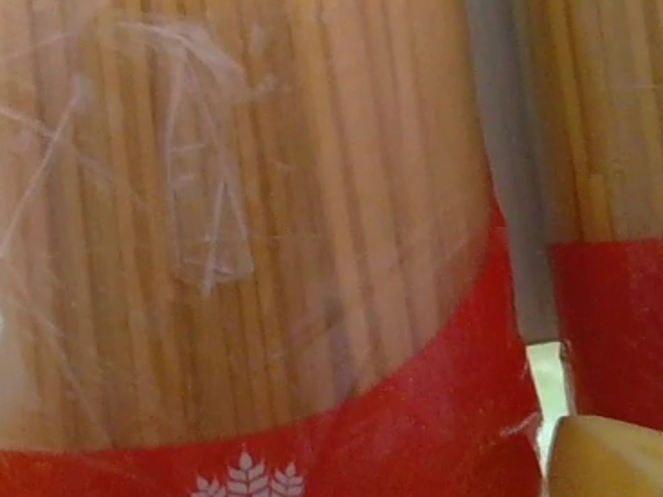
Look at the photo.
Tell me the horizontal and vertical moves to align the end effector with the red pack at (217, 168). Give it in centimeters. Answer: Left: 0.4cm / up: 4.2cm.
